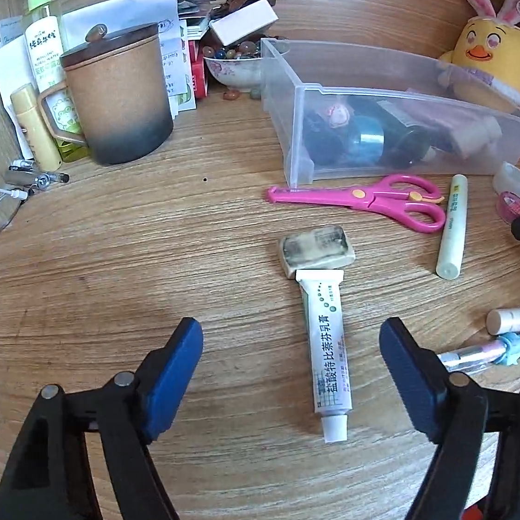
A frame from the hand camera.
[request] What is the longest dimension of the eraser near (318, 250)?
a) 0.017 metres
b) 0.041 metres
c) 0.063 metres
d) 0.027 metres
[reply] b
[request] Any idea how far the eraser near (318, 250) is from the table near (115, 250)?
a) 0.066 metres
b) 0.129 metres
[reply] b
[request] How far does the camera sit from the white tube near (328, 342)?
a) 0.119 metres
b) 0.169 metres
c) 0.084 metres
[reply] a
